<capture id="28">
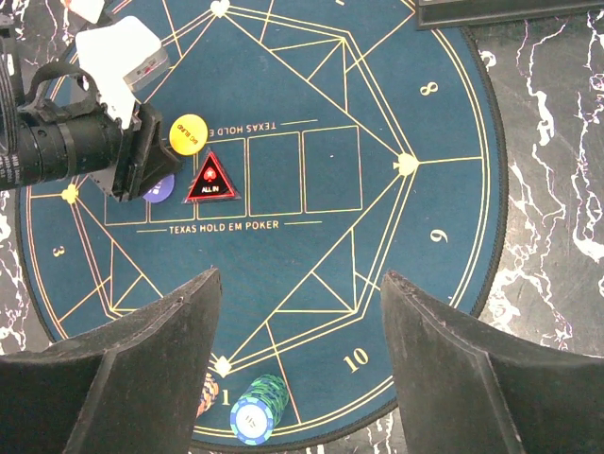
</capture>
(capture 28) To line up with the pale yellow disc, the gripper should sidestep left.
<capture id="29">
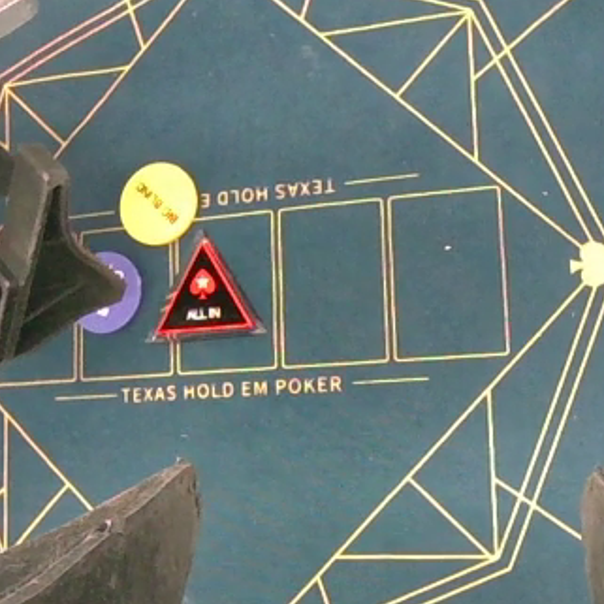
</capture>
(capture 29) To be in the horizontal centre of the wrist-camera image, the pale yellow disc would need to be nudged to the right.
